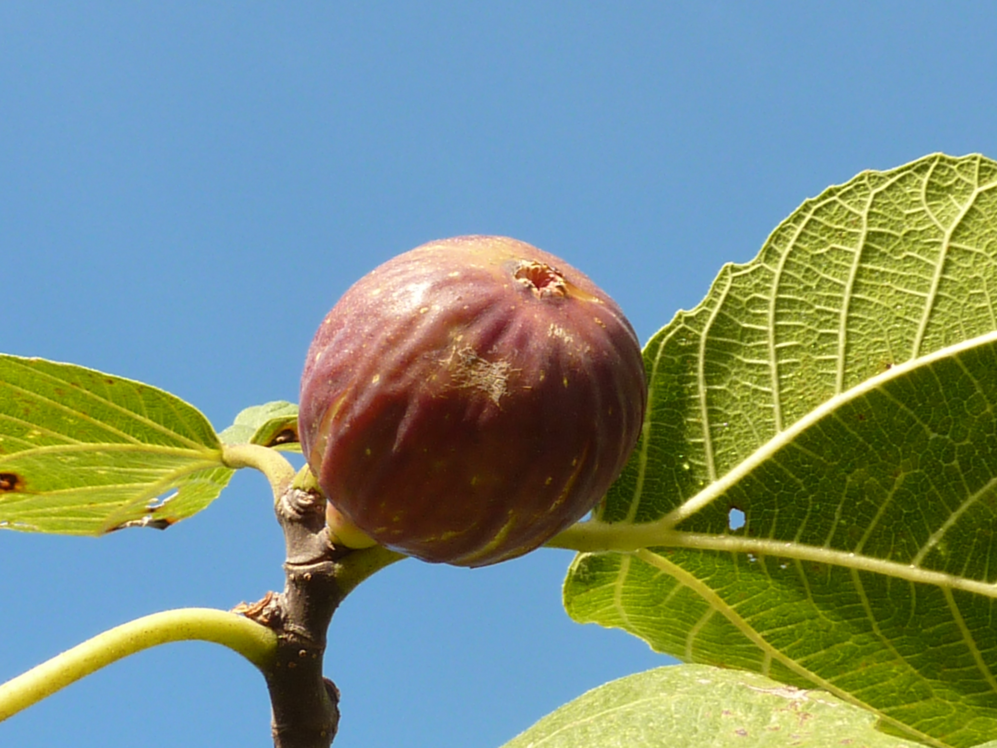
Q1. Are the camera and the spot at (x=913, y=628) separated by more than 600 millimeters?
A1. No

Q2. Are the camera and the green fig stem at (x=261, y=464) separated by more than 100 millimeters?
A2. Yes

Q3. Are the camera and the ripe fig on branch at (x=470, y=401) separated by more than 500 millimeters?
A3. No

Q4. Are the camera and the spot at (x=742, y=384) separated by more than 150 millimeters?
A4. Yes

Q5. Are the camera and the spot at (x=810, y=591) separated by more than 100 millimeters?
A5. Yes

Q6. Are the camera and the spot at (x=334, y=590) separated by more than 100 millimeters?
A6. Yes

